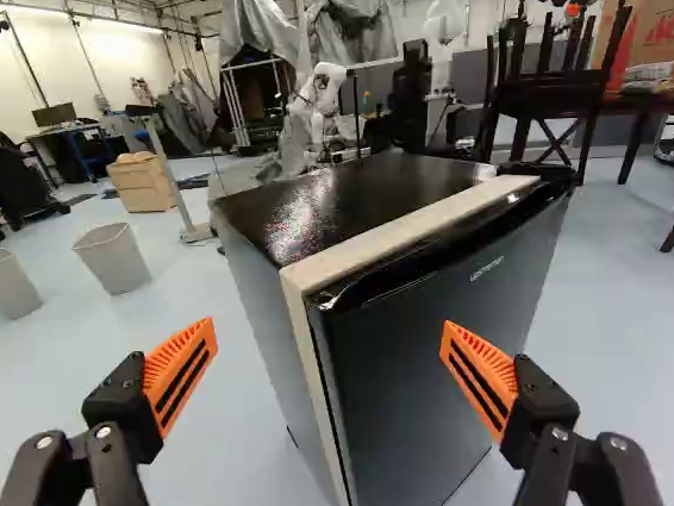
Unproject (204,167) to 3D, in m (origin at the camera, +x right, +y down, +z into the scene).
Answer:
(-2.623, -1.687, 5.630)

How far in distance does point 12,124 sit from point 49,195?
2.591 metres

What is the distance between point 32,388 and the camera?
48.11 inches

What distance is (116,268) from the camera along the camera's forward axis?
1772mm

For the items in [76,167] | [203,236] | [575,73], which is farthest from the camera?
[76,167]

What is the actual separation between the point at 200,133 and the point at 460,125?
276.96 inches

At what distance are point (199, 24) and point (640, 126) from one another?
29.862ft

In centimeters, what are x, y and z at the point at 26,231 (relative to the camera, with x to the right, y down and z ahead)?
(-390.3, -27.0, 343.5)

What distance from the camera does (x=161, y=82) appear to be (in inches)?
299.76

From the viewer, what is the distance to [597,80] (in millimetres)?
1627

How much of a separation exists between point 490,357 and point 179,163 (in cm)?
750.8

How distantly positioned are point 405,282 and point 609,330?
1419mm

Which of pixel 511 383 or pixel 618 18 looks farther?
pixel 618 18

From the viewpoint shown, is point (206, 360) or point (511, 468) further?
point (511, 468)

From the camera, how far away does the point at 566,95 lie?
5.557 feet

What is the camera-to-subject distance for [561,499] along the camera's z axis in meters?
0.081

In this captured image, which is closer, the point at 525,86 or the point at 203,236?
the point at 525,86

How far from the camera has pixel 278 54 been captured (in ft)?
14.853

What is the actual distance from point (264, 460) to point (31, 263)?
3105mm

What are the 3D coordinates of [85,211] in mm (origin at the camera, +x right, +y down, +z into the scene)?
(-3576, -589, 3955)

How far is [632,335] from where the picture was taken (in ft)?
3.728

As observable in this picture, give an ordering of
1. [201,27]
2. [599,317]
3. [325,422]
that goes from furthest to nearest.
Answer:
[201,27] → [599,317] → [325,422]

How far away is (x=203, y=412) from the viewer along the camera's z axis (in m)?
1.045
